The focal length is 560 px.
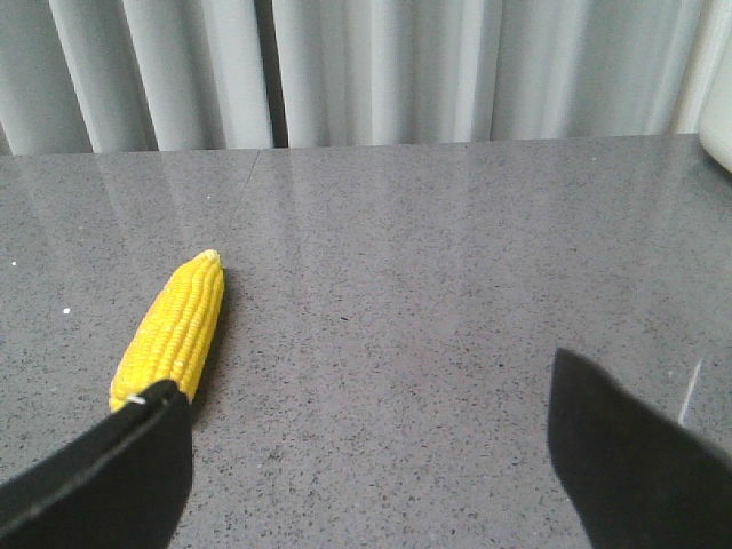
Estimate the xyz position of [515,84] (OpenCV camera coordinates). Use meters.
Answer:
(0.199, -0.231, 0.738)

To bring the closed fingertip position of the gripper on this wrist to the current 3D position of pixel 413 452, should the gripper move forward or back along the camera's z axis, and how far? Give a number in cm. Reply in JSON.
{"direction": "forward", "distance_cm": 22.5}

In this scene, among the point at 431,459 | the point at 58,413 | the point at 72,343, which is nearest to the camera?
the point at 431,459

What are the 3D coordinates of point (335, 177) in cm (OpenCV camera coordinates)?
(-3.2, -9.9, 66.7)

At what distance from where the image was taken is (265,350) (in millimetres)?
421

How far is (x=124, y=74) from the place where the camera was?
720 millimetres

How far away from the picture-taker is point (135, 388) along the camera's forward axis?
335 mm

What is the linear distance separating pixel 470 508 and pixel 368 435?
0.075 metres

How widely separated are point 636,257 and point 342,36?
1.392 ft

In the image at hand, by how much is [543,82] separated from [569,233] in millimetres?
280

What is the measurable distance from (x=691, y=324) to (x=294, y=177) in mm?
434

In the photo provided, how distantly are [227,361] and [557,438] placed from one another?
0.331 m

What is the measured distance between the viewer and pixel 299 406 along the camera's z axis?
374 mm

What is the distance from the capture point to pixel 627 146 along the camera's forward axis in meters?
0.712

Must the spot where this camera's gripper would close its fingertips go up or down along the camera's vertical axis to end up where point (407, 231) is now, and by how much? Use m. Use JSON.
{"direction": "up", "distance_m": 0.061}

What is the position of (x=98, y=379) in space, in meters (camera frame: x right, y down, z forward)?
(-0.186, 0.083, 0.400)

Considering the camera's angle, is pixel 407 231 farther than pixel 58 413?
Yes

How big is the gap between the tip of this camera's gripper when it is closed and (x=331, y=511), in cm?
22.2

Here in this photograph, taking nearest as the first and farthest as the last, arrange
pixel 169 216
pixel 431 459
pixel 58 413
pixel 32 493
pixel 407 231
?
1. pixel 32 493
2. pixel 431 459
3. pixel 58 413
4. pixel 407 231
5. pixel 169 216

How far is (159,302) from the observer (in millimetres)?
401

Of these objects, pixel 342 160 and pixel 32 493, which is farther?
pixel 342 160

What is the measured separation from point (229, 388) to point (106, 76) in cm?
50.7

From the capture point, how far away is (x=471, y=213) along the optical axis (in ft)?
1.918

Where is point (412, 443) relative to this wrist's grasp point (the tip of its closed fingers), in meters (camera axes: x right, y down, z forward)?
(0.028, 0.080, 0.231)

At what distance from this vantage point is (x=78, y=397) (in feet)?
1.264

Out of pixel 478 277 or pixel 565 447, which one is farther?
pixel 478 277

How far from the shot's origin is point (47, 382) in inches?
15.61
